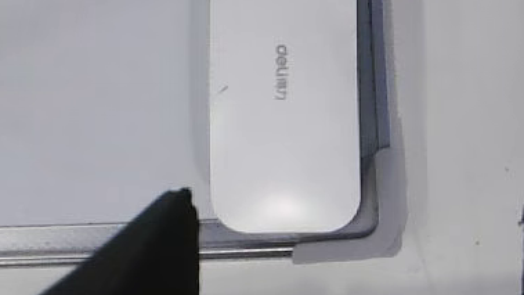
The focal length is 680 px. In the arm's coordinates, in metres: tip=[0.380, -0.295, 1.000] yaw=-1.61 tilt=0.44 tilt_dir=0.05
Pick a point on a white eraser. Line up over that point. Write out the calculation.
White eraser: pixel (285, 161)
Going straight down, the gripper lands at: (367, 152)
Error right in the picture: about -0.033 m
Error up in the picture: about -0.001 m
Picture right, in the arm's axes = (cos(yaw), sin(yaw)) = (cos(-1.61), sin(-1.61)) = (-0.039, -0.999)
Picture up, in the arm's axes = (-sin(yaw), cos(yaw)) = (0.999, -0.039)
Move = error right * picture right + error up * picture up = -0.033 * (-0.039, -0.999) + (-0.001) * (0.999, -0.039) = (0.000, 0.033) m
Goal = tip + move = (0.380, -0.295) + (0.000, 0.033) = (0.380, -0.262) m
Length of the move = sqrt(0.000^2 + 0.033^2) = 0.033 m
Lined up before the move (within 0.02 m)? 0.033 >= 0.02, so no
